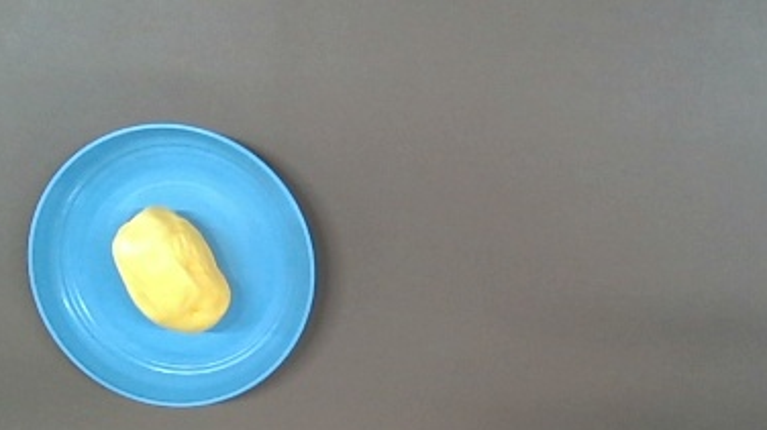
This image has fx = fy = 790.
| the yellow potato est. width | 6 cm |
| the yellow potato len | 9 cm |
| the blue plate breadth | 20 cm |
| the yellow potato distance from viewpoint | 52 cm |
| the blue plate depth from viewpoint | 54 cm |
